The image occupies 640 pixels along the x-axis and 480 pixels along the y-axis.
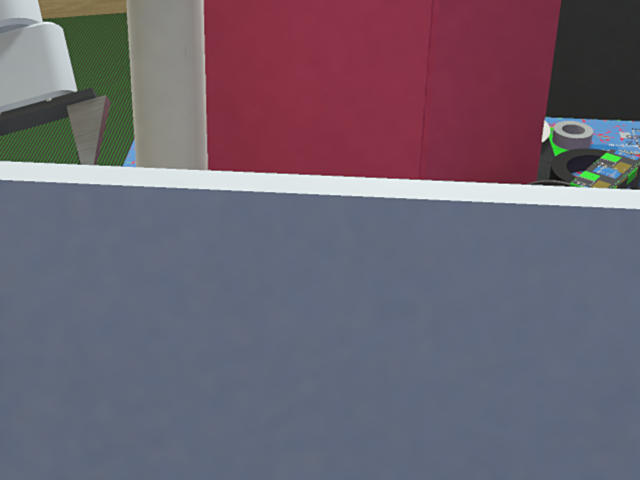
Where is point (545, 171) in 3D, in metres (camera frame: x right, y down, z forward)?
(0.297, -0.090, 1.518)

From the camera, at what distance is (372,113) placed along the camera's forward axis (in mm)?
1165

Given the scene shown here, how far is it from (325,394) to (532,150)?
29.79 inches

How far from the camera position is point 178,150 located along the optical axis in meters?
1.032

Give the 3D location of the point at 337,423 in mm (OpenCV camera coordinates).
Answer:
(10, 107, 673)

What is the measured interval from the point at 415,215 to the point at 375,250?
30 mm

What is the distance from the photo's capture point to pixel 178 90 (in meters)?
1.004

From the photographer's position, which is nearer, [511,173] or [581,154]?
[511,173]

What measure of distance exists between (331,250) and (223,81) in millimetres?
706

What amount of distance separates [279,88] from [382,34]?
0.527 ft

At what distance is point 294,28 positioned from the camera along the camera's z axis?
1.184m

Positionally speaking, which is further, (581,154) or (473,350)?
(581,154)

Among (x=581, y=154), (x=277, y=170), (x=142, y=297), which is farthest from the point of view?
(x=581, y=154)

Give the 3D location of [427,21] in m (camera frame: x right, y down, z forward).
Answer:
(0.100, -0.204, 1.076)

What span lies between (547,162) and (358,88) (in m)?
0.463

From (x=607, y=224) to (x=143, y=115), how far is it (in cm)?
53.6

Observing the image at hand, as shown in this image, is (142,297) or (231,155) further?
(231,155)

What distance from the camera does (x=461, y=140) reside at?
1196mm

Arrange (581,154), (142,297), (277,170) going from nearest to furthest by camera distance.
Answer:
(142,297) → (277,170) → (581,154)

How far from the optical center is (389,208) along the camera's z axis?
1.952ft

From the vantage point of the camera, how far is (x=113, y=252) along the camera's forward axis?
2.029ft

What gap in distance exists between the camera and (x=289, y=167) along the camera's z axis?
1272mm

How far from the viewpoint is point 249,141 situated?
4.251 feet
